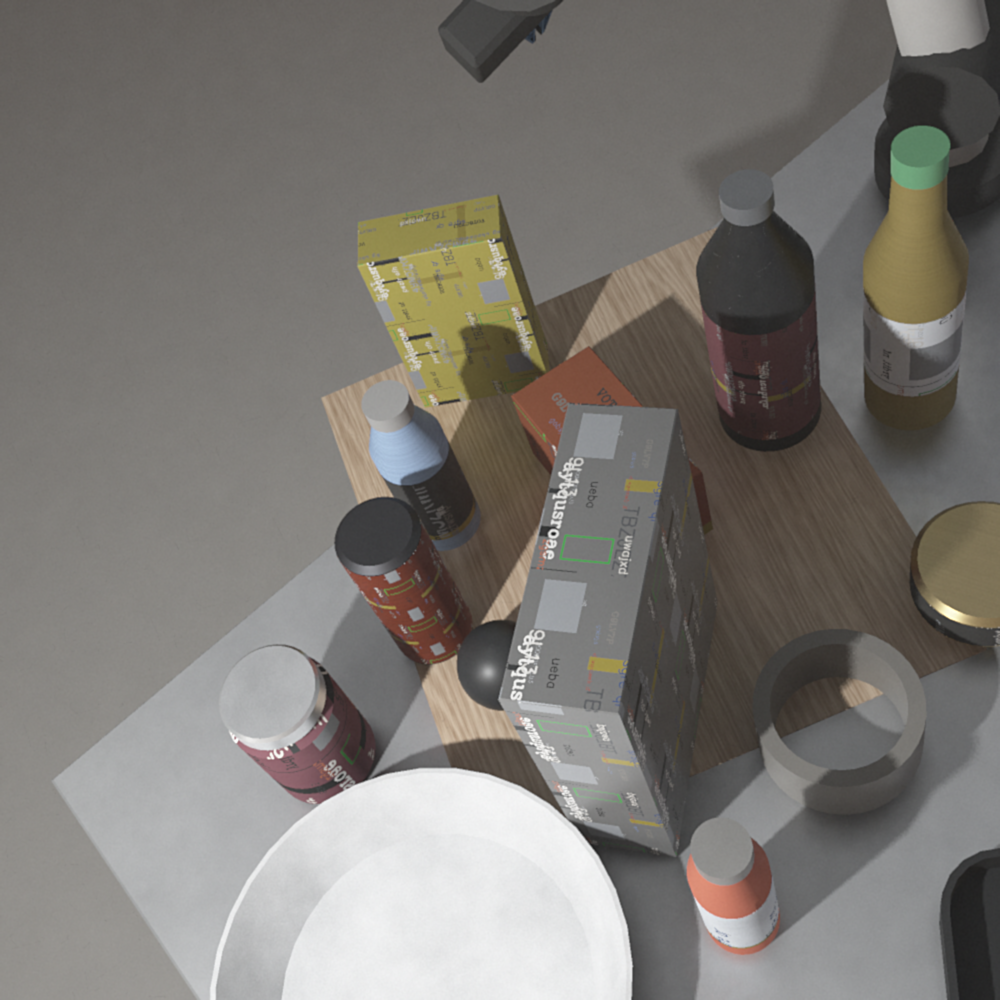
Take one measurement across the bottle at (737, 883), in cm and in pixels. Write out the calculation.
Physical size ~ 4.0 cm
Endpoints: (696, 899), (770, 872)
Apparent size = sqrt((770 - 696)**2 + (899 - 872)**2) = 79 px
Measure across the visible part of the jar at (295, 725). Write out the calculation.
Physical size ~ 6.4 cm
Endpoints: (258, 763), (337, 684)
Apparent size = sqrt((337 - 258)**2 + (763 - 684)**2) = 112 px
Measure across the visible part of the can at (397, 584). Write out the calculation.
Physical size ~ 5.1 cm
Endpoints: (369, 604), (440, 557)
Apparent size = sqrt((440 - 369)**2 + (604 - 557)**2) = 85 px
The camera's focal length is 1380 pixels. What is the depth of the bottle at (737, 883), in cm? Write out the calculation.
Depth = focal length * physical size / apparent size = 1380 * 4.0 / 79 = 69.9 cm
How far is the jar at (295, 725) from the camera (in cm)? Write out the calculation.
Depth = focal length * physical size / apparent size = 1380 * 6.4 / 112 = 78.9 cm
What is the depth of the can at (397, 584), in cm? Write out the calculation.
Depth = focal length * physical size / apparent size = 1380 * 5.1 / 85 = 82.8 cm
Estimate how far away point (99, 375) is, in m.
2.232
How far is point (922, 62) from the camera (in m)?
0.896
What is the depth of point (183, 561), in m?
2.005
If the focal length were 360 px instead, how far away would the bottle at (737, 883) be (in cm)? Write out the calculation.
Depth = focal length * physical size / apparent size = 360 * 4.0 / 79 = 18.2 cm
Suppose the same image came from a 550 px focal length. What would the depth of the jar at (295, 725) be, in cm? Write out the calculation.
Depth = focal length * physical size / apparent size = 550 * 6.4 / 112 = 31.4 cm
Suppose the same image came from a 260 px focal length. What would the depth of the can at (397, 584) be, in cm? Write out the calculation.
Depth = focal length * physical size / apparent size = 260 * 5.1 / 85 = 15.6 cm
